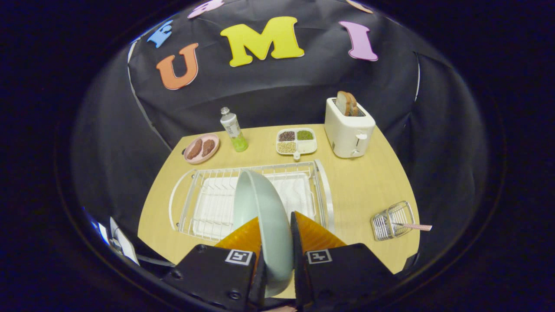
> What's the depth to the table near (x=360, y=186)? Give it in centimeters. A rough figure will do.
38
> Given pixel (x=195, y=195) and pixel (x=343, y=201), return the one farther from the camera.
pixel (x=195, y=195)
> Work out how far pixel (x=335, y=203) is from the camera's viewpoint. Give it in centimeters. A rough figure will do.
35
> Looking at this photo, would you say pixel (x=354, y=197) is nearer to the camera than pixel (x=227, y=191)?
Yes
> Which is closer to where the photo was taken from, pixel (x=191, y=170) or pixel (x=285, y=201)?
pixel (x=285, y=201)
